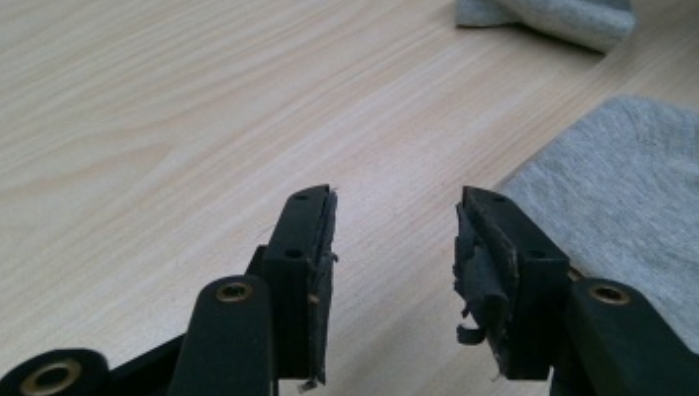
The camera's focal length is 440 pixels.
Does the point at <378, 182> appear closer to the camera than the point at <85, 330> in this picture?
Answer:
No.
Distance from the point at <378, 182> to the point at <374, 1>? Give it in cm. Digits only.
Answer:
12.3
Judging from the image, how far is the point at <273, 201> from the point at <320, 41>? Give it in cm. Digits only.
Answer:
9.6
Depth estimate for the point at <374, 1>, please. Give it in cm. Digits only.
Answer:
23.8
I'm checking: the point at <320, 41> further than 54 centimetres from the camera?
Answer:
No.
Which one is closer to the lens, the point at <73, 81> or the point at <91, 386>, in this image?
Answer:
point at <91, 386>
